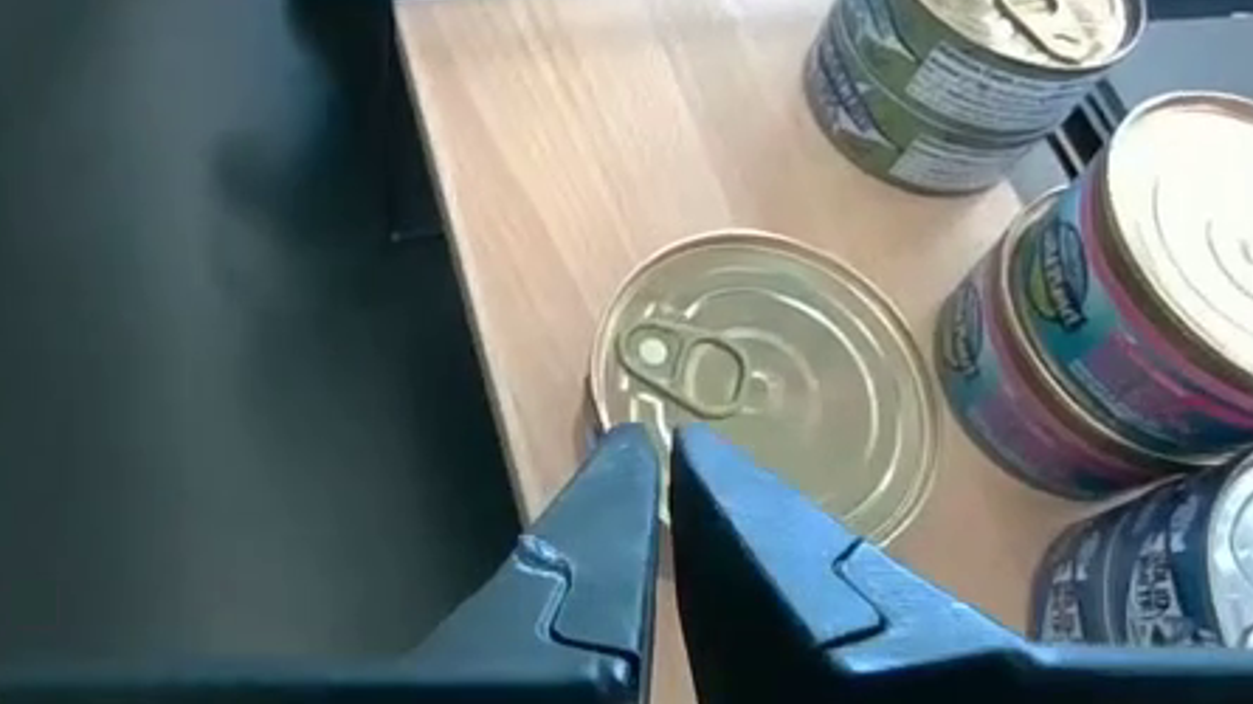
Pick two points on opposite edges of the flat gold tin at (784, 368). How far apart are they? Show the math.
Physical size ≈ 8.6 cm
Endpoints: (616, 295), (933, 434)
Apparent size = √((933 - 616)² + (434 - 295)²) = 346 px
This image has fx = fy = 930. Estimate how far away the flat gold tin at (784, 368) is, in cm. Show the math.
Distance from the camera = focal length · physical size / apparent size = 930 · 8.6 / 346 = 23.1 cm
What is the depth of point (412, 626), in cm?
35.2
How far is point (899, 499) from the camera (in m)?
0.218
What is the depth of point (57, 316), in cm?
38.5
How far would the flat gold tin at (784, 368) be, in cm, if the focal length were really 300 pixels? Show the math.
Distance from the camera = focal length · physical size / apparent size = 300 · 8.6 / 346 = 7.5 cm
